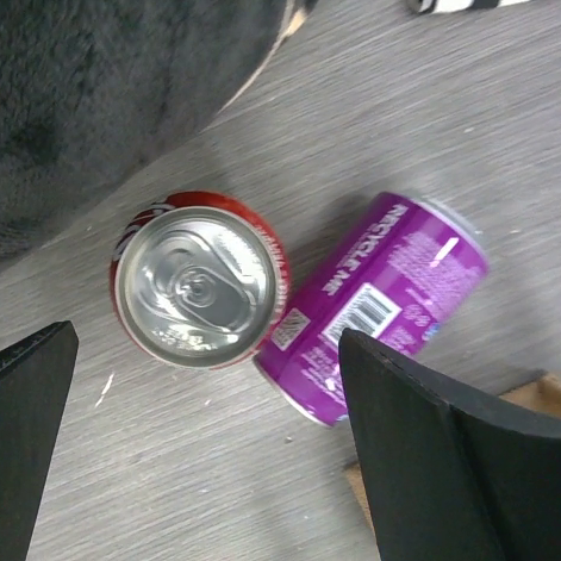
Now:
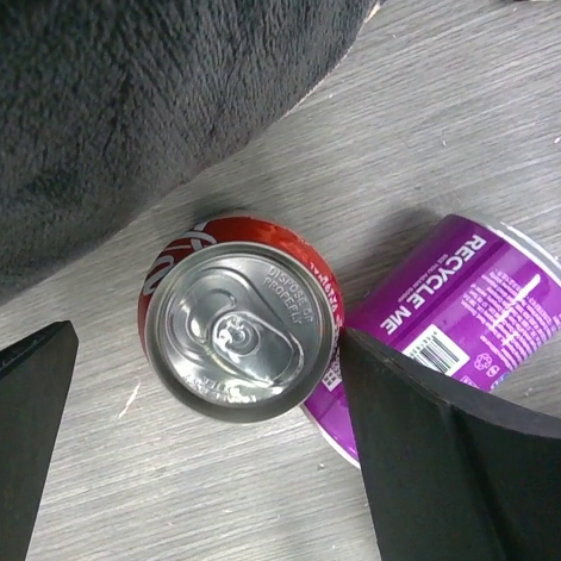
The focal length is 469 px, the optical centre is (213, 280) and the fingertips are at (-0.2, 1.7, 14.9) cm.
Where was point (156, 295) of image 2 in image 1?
[124, 259]
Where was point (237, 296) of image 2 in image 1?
[194, 254]
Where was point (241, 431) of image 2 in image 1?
[212, 411]
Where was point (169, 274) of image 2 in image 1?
[135, 238]
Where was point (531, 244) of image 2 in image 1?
[449, 213]
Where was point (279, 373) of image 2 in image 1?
[234, 320]
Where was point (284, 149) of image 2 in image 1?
[234, 147]
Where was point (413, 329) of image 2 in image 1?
[350, 288]
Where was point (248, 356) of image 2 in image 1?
[206, 306]
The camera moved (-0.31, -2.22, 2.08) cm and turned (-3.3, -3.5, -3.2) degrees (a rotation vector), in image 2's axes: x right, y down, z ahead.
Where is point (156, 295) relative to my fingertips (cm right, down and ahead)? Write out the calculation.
Match in image 1: (124, 259)
Lens distortion: small
Corrected for the turn = (124, 259) rotated by (3.3, 3.5, 3.2) degrees = (155, 228)
Disparity in y = 228 − 295 = -67 px
Pixels from centre = 228 − 280 = -52 px
Depth = (focal length × move down − pixels from centre × move ahead) ÷ disparity = (469 × (-2.22) − (-52) × 2.08) ÷ (-67) = (-1041.18 − (-108.16)) ÷ (-67) = -933.02 ÷ (-67) = 13.9 cm
Right of the camera = (x − centre x) × depth ÷ focal length = (156 − 213) × 13.9 ÷ 469 = -1.7 cm
Down from the camera = (y − centre y) × depth ÷ focal length = (295 − 280) × 13.9 ÷ 469 = 0.4 cm
From the fingertips = (right, down, depth) − fingertips = (-1.7, 0.4, 13.9) − (-0.2, 1.7, 14.9) = (-1.5, -1.3, -1.0) cm
Between the fingers? maybe
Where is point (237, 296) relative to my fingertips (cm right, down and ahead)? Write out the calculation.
Match in image 1: (194, 254)
Lens distortion: small
Corrected for the turn = (194, 254) rotated by (3.3, 3.5, 3.2) degrees = (225, 227)
Disparity in y = 227 − 296 = -69 px
Pixels from centre = 227 − 280 = -53 px
Depth = (focal length × move down − pixels from centre × move ahead) ÷ disparity = (469 × (-2.22) − (-53) × 2.08) ÷ (-69) = (-1041.18 − (-110.24)) ÷ (-69) = -930.94 ÷ (-69) = 13.5 cm
Right of the camera = (x − centre x) × depth ÷ focal length = (237 − 213) × 13.5 ÷ 469 = 0.7 cm
Down from the camera = (y − centre y) × depth ÷ focal length = (296 − 280) × 13.5 ÷ 469 = 0.5 cm
From the fingertips = (right, down, depth) − fingertips = (0.7, 0.5, 13.5) − (-0.2, 1.7, 14.9) = (0.9, -1.2, -1.4) cm
Between the fingers? no
